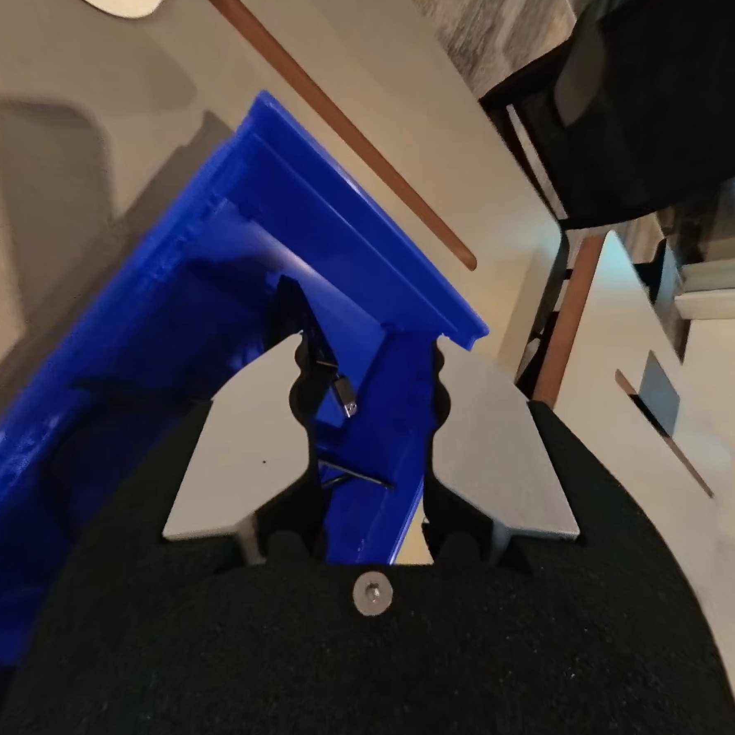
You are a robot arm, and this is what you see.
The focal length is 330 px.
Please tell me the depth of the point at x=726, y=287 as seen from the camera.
It's 293.5 centimeters away.

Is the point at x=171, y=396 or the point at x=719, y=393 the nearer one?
The point at x=171, y=396, by the look of it.

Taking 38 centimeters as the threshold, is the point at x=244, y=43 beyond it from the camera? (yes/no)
No

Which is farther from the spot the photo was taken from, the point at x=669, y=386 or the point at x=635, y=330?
The more distant is the point at x=669, y=386.

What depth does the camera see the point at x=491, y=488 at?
Roughly 6.8 centimeters from the viewpoint.

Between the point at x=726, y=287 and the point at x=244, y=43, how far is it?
That's roughly 432.0 centimeters.

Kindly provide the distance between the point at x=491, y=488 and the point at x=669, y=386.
The distance is about 85.8 centimeters.

